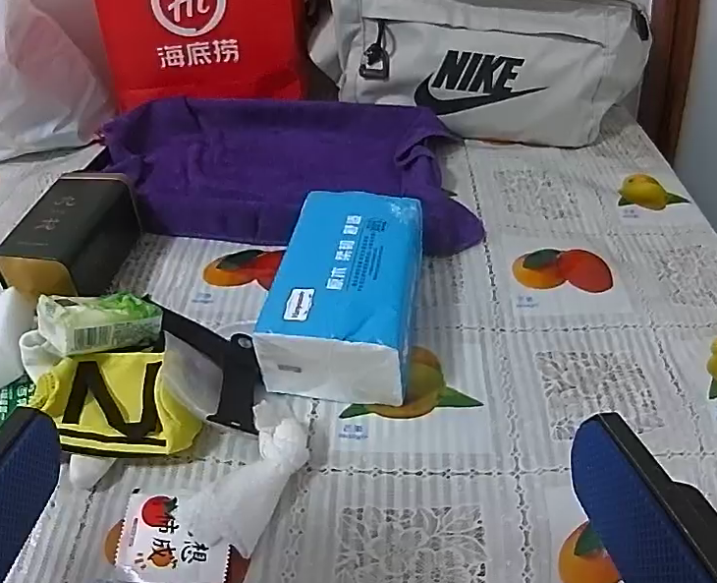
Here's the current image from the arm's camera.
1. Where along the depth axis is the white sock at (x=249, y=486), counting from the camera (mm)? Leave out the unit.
318
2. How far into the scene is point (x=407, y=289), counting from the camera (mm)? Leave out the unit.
382
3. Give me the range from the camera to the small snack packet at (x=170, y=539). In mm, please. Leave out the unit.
300
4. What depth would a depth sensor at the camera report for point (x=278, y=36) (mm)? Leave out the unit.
621
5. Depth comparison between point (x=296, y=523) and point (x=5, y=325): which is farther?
point (x=5, y=325)
